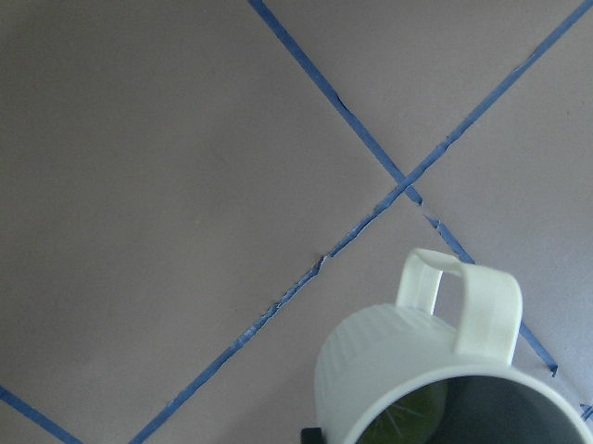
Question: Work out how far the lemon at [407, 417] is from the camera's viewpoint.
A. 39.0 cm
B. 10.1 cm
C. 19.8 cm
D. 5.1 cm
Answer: C. 19.8 cm

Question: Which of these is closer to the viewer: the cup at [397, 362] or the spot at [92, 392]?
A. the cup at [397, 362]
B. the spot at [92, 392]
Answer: A. the cup at [397, 362]

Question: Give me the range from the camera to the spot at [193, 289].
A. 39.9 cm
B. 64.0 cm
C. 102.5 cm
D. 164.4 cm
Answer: A. 39.9 cm

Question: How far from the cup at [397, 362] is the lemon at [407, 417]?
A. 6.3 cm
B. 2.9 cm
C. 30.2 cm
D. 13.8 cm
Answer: A. 6.3 cm

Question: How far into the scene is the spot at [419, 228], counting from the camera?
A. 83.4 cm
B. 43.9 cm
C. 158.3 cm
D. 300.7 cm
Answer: B. 43.9 cm

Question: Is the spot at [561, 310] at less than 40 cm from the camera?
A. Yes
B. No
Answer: B. No

